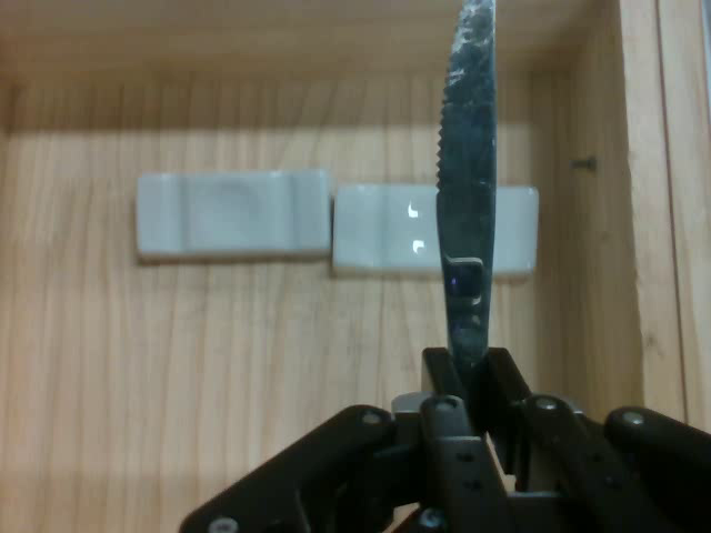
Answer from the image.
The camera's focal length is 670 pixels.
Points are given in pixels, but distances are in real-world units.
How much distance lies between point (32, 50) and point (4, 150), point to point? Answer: Approximately 6.7 cm.
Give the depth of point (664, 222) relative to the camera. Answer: Around 26.9 cm.
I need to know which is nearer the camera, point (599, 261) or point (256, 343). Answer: Point (599, 261) is the nearer one.
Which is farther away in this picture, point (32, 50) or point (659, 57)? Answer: Point (32, 50) is further.
